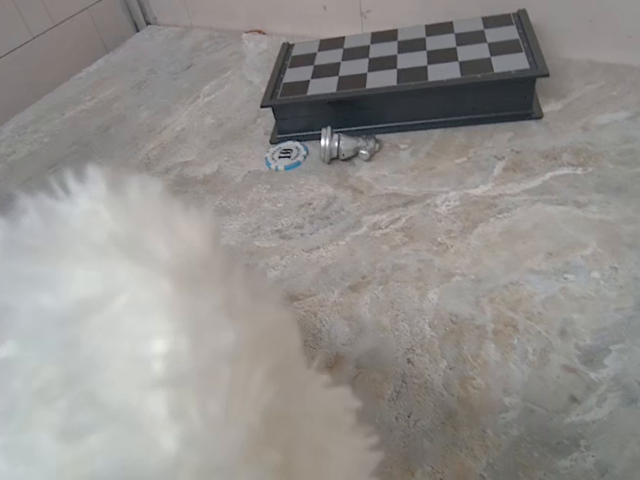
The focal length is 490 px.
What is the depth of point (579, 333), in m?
0.29
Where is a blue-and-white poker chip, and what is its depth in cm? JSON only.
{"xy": [286, 155], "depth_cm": 46.4}
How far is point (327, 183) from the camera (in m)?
0.43
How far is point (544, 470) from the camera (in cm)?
24.8
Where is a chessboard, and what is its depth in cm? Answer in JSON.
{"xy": [452, 73], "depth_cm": 43.6}
